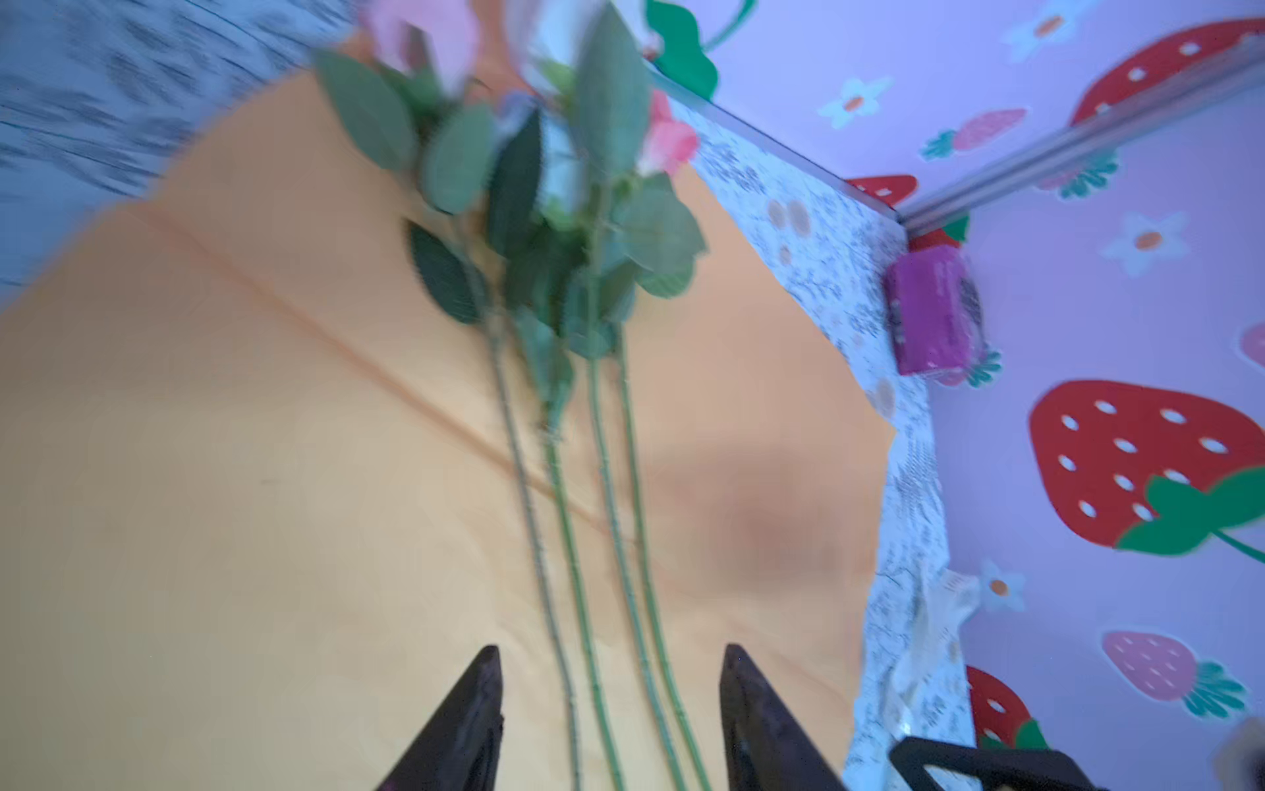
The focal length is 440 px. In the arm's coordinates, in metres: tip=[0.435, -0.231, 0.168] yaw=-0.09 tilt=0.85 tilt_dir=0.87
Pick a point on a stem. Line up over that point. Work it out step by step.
Stem: at (626, 391)
Spot straight below the gripper: (437, 580)
Offset right in the image: about 0.110 m
Offset up in the image: about 0.103 m
Image right, in the arm's axes = (cos(yaw), sin(yaw)) = (cos(-0.09), sin(-0.09)) = (0.996, -0.090)
Image up, in the arm's axes = (-sin(yaw), cos(yaw)) = (0.090, 0.996)
Move = offset right * image right + offset up * image up = 0.110 * (0.996, -0.090) + 0.103 * (0.090, 0.996) = (0.119, 0.093) m
Target = tip + move = (0.435, -0.231) + (0.119, 0.093) = (0.554, -0.138) m
Distance to move = sqrt(0.119^2 + 0.093^2) = 0.151 m
Lined up before the move (within 0.02 m)? 0.151 >= 0.02, so no
